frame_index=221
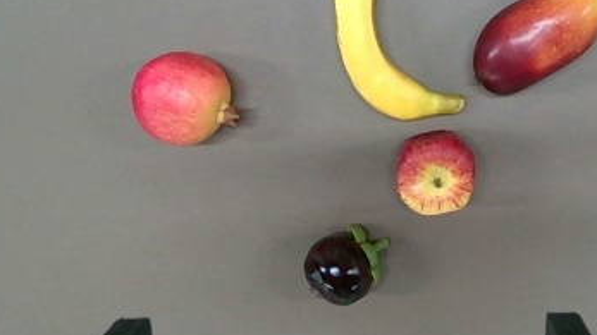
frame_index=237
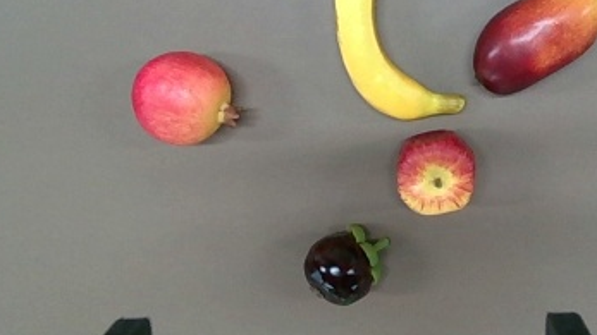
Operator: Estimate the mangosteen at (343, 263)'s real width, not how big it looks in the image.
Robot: 2.4 inches
